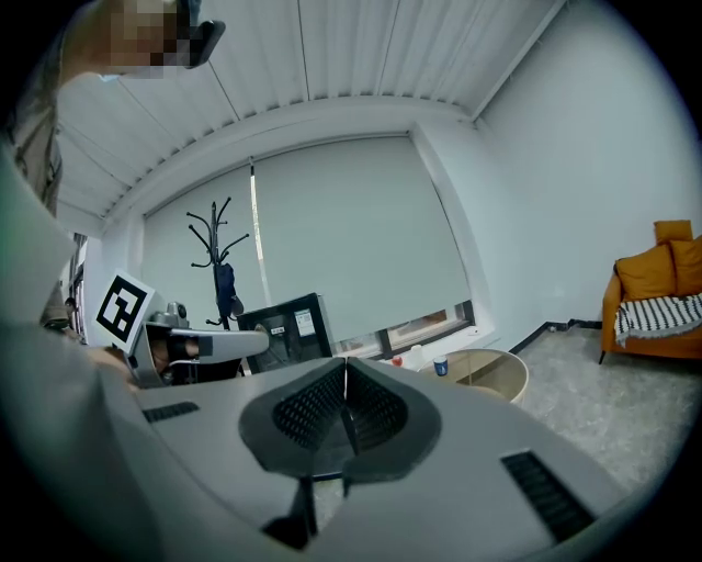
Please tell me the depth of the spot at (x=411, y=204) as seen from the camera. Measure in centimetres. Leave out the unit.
139.3
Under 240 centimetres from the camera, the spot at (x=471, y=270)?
Yes
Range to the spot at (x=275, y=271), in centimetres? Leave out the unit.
125.0
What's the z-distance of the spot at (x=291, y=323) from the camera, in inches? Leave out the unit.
26.6
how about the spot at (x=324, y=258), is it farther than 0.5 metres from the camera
Yes
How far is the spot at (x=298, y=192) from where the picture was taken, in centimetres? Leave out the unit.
133.1
